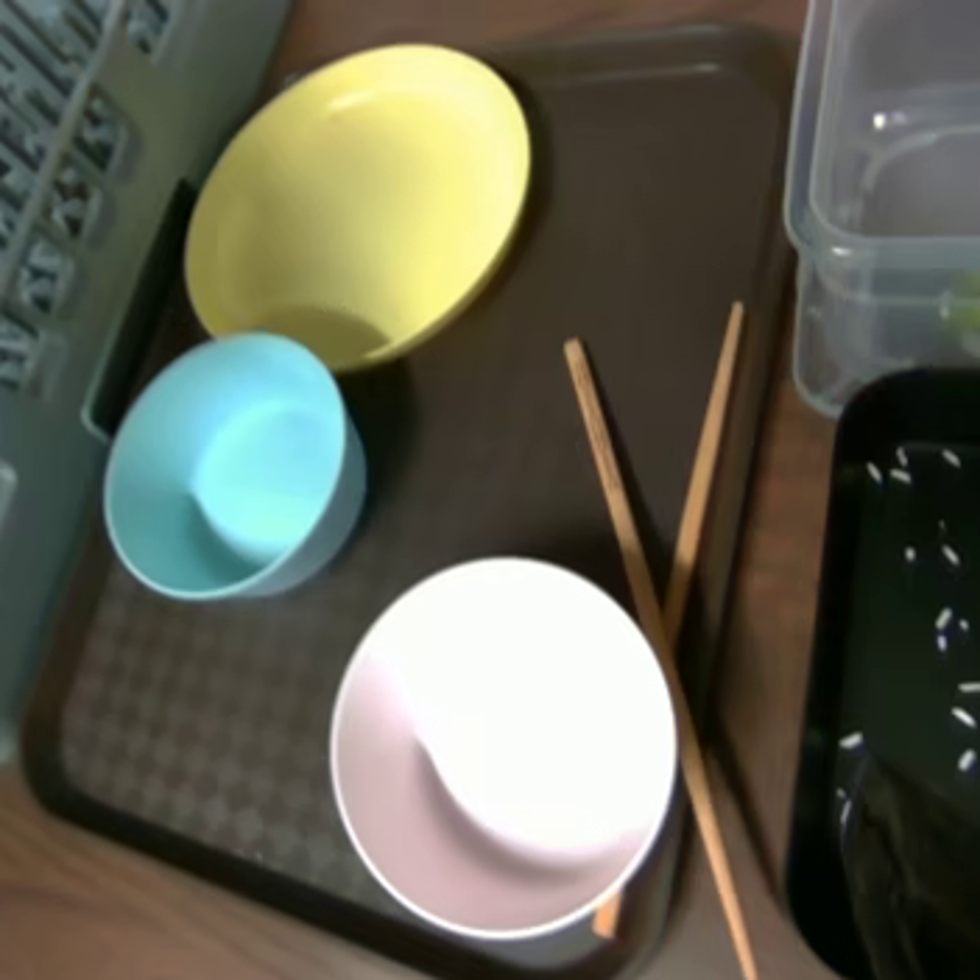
What's the approach distance from the fingertips to the dark brown plastic serving tray located at x=177, y=730?
A: 7.7 centimetres B: 13.9 centimetres C: 25.2 centimetres
C: 25.2 centimetres
What's the approach distance from the fingertips to the light blue bowl located at x=238, y=456?
A: 33.2 centimetres B: 138.1 centimetres C: 16.3 centimetres D: 67.7 centimetres
A: 33.2 centimetres
What's the approach distance from the fingertips to the thin wooden chopstick located at x=741, y=945?
A: 13.0 centimetres B: 7.0 centimetres
A: 13.0 centimetres
What's the approach distance from the fingertips to the small white bowl located at x=503, y=721?
A: 5.3 centimetres B: 13.0 centimetres C: 8.3 centimetres D: 20.3 centimetres
D: 20.3 centimetres
Is the light blue bowl located at x=238, y=456 right of the gripper or left of it?
A: left B: right
A: left
